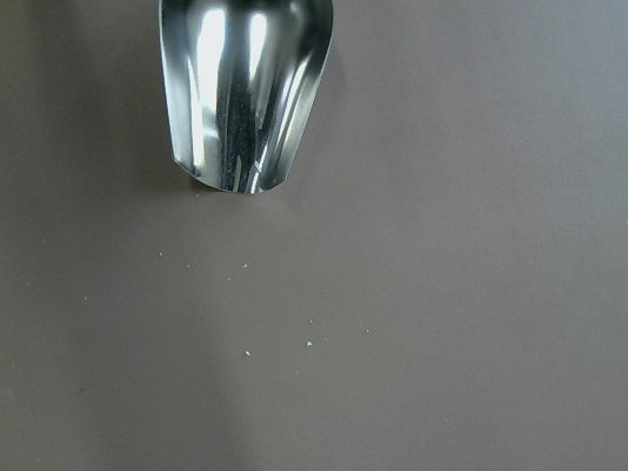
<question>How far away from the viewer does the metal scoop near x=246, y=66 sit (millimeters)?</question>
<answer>roughly 317 mm</answer>
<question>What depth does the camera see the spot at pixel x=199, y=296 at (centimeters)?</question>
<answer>roughly 34.3 cm</answer>
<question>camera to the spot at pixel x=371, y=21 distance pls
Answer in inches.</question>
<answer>roughly 13.3 in</answer>
